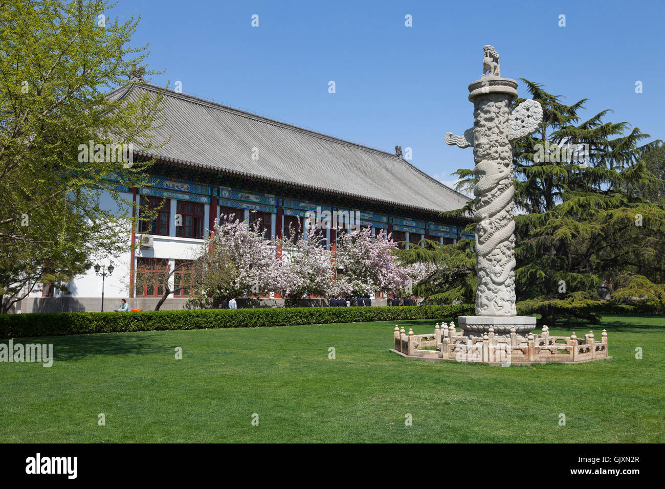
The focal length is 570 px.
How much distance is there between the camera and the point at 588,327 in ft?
79.4

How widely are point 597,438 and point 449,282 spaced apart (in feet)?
63.1

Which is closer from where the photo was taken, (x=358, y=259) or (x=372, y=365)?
(x=372, y=365)

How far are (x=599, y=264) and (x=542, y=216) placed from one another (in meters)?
4.18

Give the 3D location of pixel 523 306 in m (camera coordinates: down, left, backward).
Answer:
(2.45, -7.52, -22.67)

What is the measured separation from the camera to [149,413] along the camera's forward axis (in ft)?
24.2

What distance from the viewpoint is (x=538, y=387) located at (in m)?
9.17

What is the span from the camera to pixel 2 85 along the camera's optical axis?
450 inches

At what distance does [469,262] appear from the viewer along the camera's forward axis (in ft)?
78.2

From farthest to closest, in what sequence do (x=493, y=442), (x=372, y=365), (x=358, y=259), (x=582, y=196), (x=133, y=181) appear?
(x=358, y=259) > (x=582, y=196) > (x=133, y=181) > (x=372, y=365) > (x=493, y=442)

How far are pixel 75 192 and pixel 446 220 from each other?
3408cm

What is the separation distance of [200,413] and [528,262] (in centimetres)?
2012

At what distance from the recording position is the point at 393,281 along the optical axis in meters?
35.3

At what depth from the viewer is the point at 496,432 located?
650cm

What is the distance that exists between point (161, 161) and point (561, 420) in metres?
22.6

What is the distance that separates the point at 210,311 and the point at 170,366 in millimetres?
12032

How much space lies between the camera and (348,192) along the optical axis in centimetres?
3494

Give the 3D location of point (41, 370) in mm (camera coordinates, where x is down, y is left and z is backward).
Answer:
(2439, 5624, -11109)

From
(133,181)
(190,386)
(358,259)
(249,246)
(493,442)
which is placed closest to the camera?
(493,442)

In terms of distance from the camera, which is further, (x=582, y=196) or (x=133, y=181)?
(x=582, y=196)

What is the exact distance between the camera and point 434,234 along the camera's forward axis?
142ft

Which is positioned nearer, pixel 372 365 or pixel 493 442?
pixel 493 442
